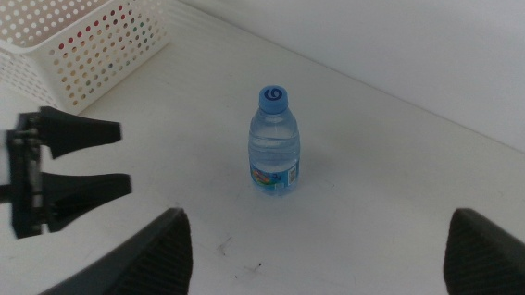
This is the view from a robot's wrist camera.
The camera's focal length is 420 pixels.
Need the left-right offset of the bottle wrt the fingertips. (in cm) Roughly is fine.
3 to the left
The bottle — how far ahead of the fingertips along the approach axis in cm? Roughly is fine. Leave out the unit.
34
